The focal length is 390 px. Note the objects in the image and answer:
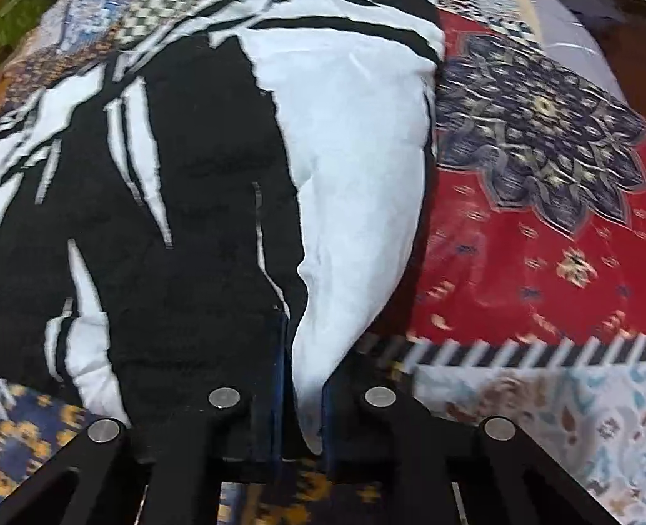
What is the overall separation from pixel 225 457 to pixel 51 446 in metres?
0.124

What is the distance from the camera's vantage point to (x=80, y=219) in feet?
0.518

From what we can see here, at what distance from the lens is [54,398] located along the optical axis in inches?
5.18

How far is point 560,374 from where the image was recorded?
107 mm

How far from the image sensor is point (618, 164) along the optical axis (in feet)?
0.406

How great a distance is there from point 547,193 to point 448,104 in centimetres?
5.8

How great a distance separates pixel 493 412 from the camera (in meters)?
0.114

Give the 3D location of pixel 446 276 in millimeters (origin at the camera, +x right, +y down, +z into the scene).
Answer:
(42, 5, 126)

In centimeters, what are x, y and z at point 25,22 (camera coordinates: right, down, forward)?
(-115.8, -92.3, 94.8)

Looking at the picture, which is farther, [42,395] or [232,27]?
[232,27]

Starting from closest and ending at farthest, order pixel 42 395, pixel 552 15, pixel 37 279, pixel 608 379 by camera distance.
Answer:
1. pixel 608 379
2. pixel 42 395
3. pixel 37 279
4. pixel 552 15

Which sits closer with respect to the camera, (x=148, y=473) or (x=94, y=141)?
(x=148, y=473)

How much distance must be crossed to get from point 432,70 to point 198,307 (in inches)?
5.24

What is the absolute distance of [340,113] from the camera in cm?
12.8

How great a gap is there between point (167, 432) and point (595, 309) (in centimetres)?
13.1

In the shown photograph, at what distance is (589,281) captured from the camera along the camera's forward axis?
110 mm

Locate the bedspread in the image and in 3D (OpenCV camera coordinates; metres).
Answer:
(556, 265), at (0.081, 0.003, 0.115)

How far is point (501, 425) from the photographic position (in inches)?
2.75
